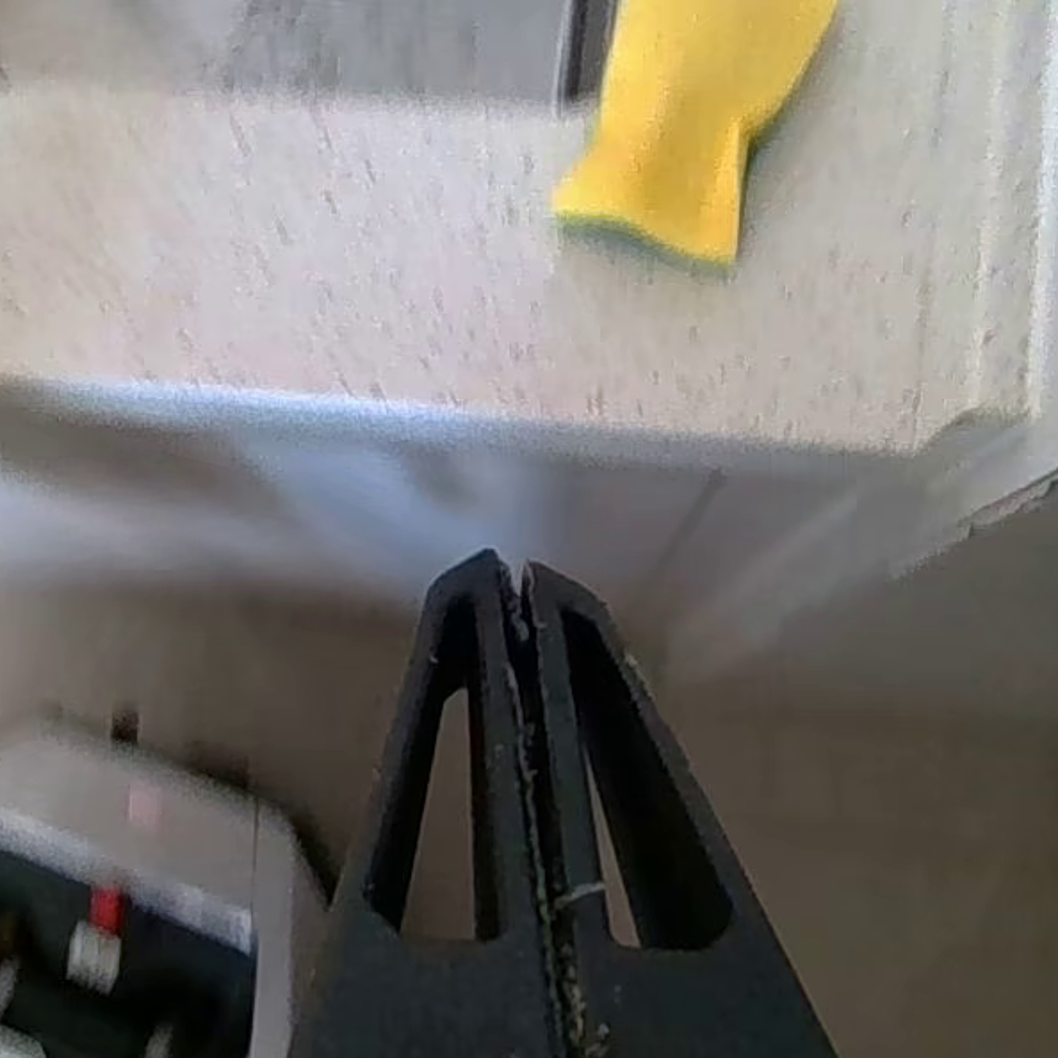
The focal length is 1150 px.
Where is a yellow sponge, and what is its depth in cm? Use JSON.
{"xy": [706, 59], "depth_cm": 34.8}
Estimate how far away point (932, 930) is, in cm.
120.5
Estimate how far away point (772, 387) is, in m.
0.355
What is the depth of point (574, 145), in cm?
36.7
